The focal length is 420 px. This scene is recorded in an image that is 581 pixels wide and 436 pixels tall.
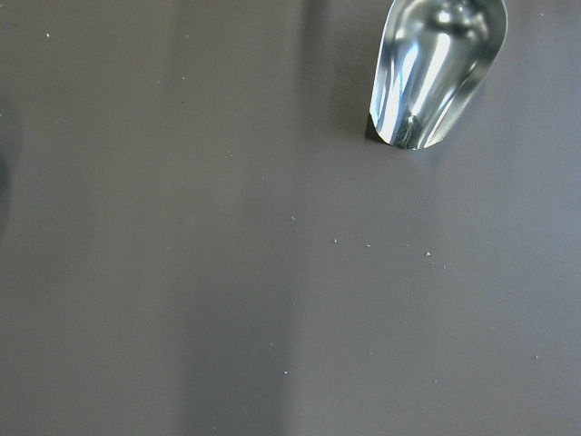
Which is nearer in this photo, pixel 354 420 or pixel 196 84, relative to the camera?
pixel 354 420

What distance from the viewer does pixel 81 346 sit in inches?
14.76

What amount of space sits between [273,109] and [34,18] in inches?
10.25

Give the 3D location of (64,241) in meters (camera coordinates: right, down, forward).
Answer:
(-0.209, 0.023, 0.387)

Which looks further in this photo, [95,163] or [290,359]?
[95,163]

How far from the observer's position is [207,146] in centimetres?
39.0

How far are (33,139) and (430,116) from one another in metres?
0.369

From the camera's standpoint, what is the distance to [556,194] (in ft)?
1.203

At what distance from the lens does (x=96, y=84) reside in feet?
1.326

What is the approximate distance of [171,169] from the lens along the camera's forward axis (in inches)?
15.35

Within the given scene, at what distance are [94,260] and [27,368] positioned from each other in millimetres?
112

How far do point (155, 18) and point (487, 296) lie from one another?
1.318 feet

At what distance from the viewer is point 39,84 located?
40.7 centimetres

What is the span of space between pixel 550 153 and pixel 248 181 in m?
0.270

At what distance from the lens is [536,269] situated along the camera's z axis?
14.19 inches

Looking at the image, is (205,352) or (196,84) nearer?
(205,352)

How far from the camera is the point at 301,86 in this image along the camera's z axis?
39.2cm

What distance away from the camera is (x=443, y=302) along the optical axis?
0.362 m

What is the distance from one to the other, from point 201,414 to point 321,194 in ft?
0.716

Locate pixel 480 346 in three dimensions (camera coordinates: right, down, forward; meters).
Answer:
(0.160, 0.110, 0.356)

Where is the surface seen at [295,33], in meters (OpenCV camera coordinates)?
(0.004, -0.174, 0.399)
